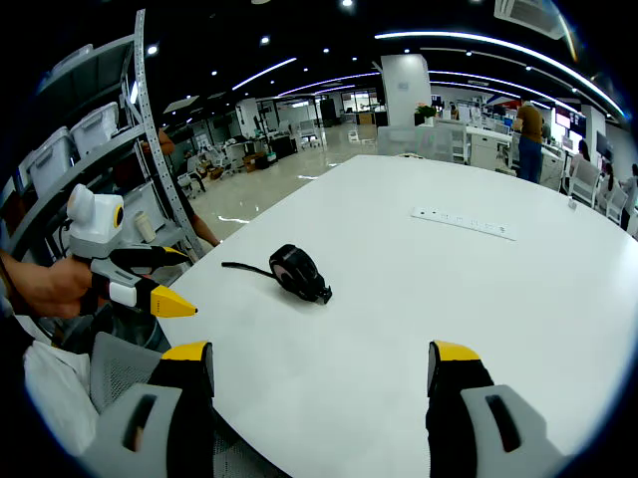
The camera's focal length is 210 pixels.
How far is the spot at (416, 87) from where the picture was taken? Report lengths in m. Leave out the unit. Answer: 4.003
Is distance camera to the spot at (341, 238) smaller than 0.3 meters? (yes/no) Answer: no
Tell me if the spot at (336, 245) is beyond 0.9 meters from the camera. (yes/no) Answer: no
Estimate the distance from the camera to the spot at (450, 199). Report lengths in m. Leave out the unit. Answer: 0.558
